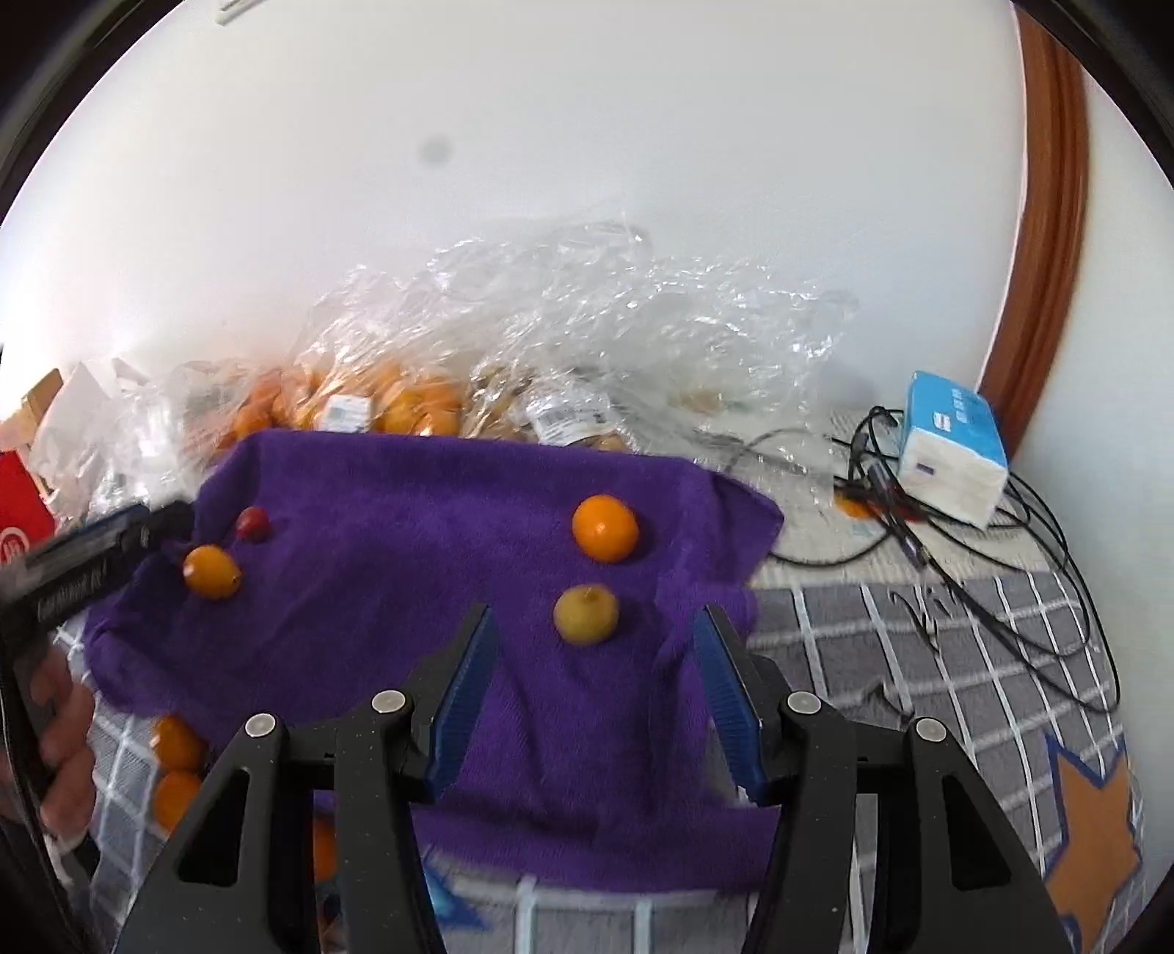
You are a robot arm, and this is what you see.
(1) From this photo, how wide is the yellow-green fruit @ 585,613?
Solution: 2.9 centimetres.
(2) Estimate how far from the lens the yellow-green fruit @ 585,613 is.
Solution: 18.7 centimetres.
